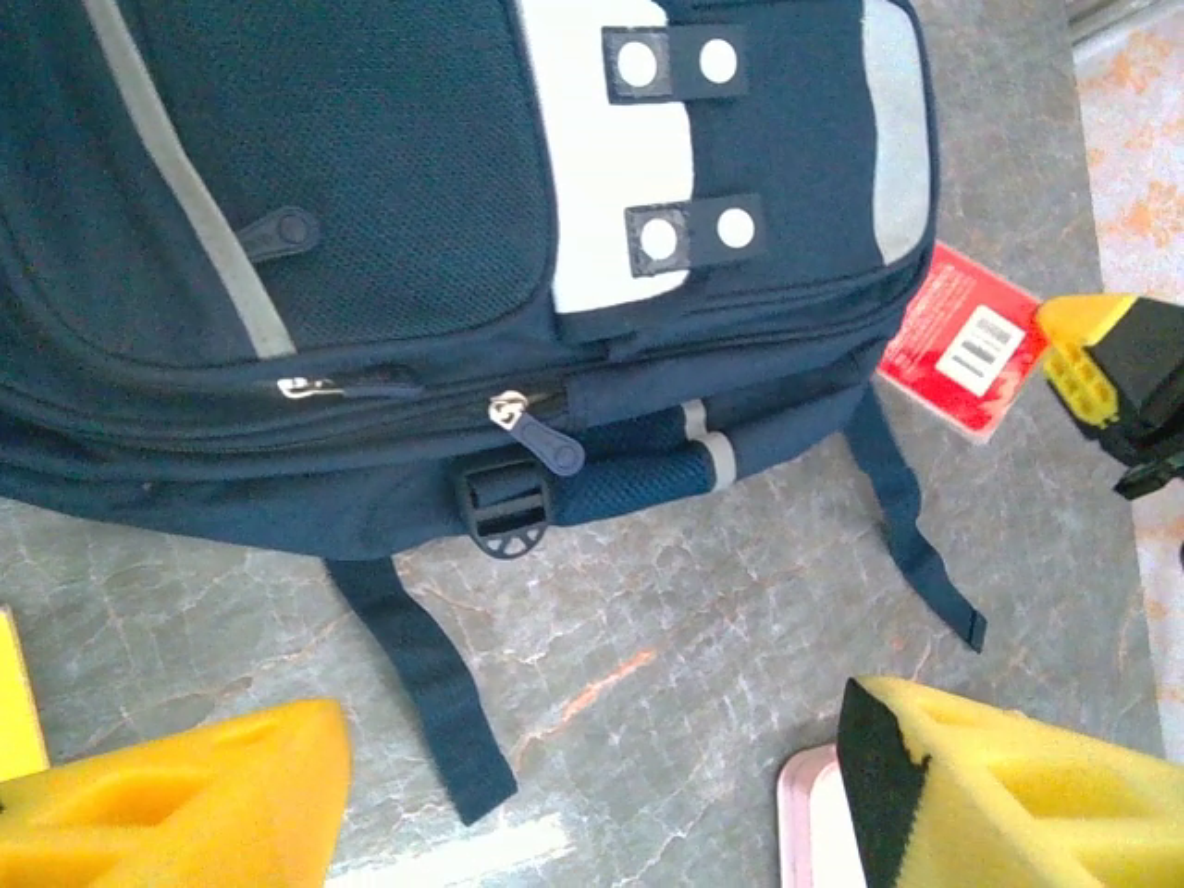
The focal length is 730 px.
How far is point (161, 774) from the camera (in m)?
0.071
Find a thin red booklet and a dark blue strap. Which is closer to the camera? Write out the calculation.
Thin red booklet: at (964, 352), depth ≈ 36.0 cm
Dark blue strap: at (470, 763), depth ≈ 28.2 cm
Compare the depths: 28.2 < 36.0
Answer: dark blue strap
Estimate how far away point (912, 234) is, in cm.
32.0
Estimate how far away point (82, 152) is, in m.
0.175
